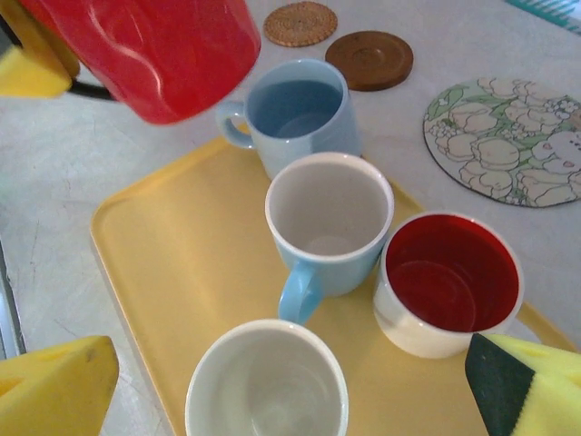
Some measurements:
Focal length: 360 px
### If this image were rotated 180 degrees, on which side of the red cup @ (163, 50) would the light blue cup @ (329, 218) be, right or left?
Left.

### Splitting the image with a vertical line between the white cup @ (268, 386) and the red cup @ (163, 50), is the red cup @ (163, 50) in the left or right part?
Left.

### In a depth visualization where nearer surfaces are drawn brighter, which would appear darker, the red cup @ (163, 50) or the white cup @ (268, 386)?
The white cup.

